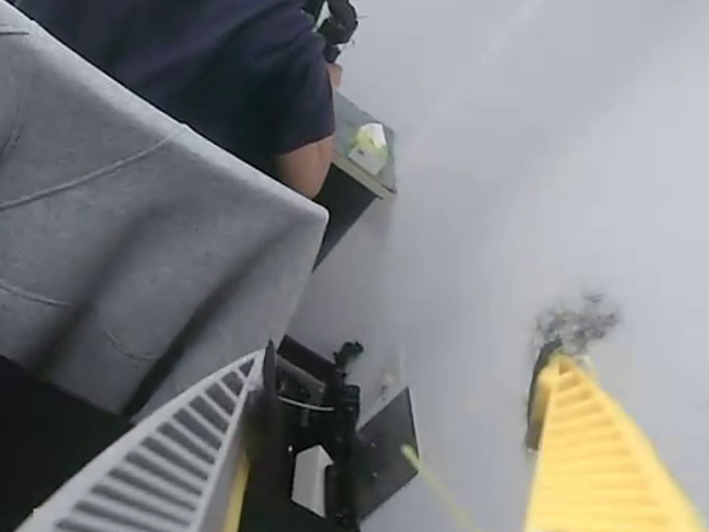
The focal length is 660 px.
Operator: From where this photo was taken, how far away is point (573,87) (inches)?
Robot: It's about 70.8 inches away.
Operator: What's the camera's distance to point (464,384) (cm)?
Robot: 147.7 centimeters.
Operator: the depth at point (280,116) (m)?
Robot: Depth: 1.061 meters.
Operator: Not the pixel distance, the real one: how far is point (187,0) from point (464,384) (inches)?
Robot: About 38.3 inches, straight-line.
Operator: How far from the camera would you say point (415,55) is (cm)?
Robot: Close to 227.7 centimeters.
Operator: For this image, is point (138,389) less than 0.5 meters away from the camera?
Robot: No.
